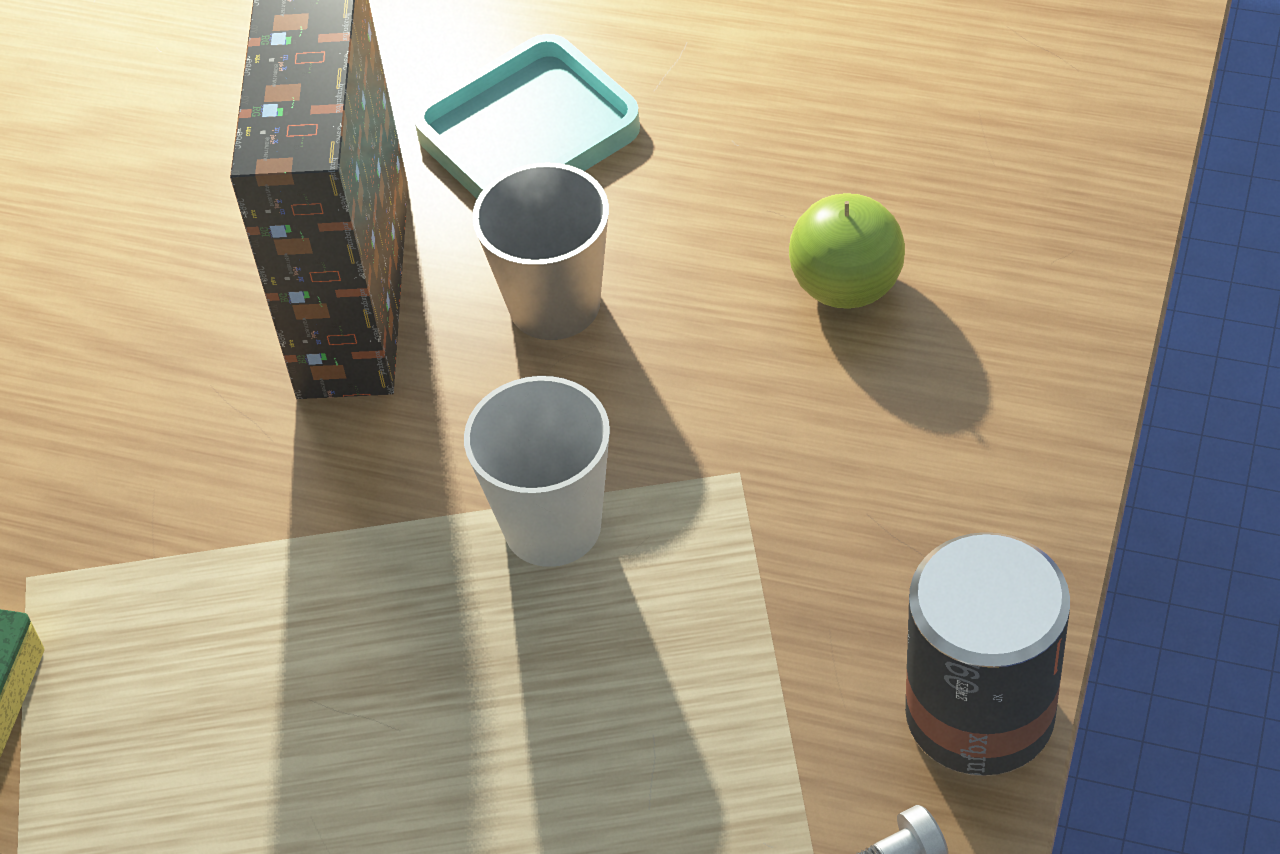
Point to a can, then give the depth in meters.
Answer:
(985, 652), 1.097 meters

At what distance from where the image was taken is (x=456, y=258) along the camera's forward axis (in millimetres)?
1412

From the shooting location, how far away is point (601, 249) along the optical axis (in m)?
1.327

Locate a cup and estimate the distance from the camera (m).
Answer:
(538, 453), 1.283 m

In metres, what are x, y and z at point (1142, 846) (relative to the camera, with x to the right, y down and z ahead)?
(0.389, 0.325, 1.870)

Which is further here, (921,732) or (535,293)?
(535,293)

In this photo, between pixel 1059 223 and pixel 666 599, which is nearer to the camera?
pixel 666 599

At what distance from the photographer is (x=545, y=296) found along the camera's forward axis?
1.329 metres

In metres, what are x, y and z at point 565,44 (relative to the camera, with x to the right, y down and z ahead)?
(-0.046, -0.236, 1.492)

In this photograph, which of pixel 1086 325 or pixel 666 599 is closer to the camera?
pixel 666 599

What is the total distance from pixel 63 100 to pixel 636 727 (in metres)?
0.590

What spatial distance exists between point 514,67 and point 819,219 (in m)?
0.262

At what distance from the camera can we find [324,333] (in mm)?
1310

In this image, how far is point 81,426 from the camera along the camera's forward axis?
4.448 ft

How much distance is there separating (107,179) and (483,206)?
10.88 inches

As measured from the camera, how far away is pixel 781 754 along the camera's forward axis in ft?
3.929

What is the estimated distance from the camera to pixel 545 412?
1262 mm

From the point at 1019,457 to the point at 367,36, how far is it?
1.384 feet

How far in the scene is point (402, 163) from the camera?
143.0 cm
